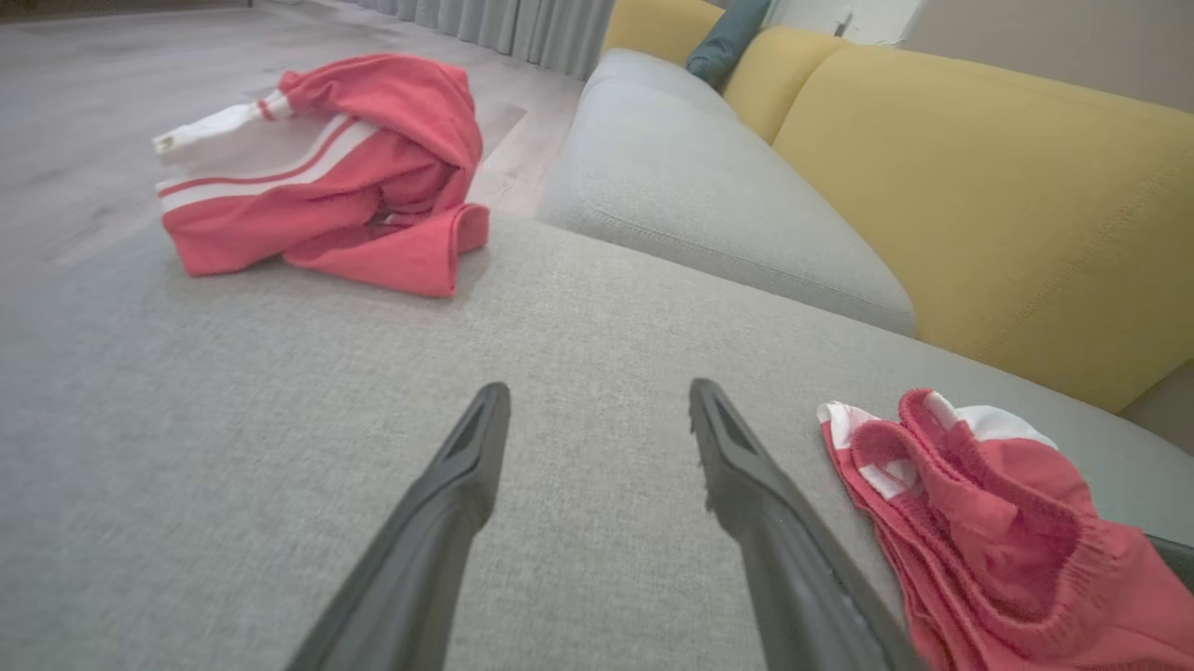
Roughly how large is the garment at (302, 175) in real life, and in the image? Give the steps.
Real span ≈ 14.6 cm
Edges: (173, 175), (472, 175)
Span in pixels = 472 - 173 = 299 px
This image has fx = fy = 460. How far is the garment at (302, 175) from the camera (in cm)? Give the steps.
Depth = focal length * real span / span in pixels = 460 * 14.6 / 299 = 22.5 cm
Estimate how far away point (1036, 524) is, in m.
0.183
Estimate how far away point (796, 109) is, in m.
1.366
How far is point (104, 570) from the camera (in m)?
0.126
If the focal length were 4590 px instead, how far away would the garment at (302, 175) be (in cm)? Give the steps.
Depth = focal length * real span / span in pixels = 4590 * 14.6 / 299 = 224.1 cm
